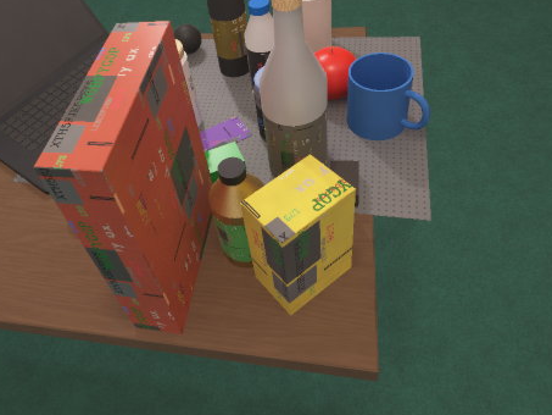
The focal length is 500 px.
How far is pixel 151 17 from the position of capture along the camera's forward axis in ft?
8.743

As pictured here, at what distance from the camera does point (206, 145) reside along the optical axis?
0.767 m

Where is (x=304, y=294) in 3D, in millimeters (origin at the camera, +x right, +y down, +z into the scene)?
(29, 96, 587)

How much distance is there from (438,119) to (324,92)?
1585 mm

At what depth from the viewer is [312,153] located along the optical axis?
61.3 cm

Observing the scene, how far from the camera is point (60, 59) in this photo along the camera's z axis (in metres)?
0.898

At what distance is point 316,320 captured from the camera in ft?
1.952

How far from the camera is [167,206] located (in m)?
0.506

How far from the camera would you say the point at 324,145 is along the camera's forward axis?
62.5 centimetres

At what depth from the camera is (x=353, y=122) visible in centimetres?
74.5

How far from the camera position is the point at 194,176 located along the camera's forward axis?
1.939 ft

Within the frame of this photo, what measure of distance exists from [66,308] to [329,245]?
0.337 m

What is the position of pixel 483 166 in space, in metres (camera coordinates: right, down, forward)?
(0.712, -0.150, 1.871)

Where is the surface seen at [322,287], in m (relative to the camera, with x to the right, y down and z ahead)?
(0.051, 0.090, 0.609)
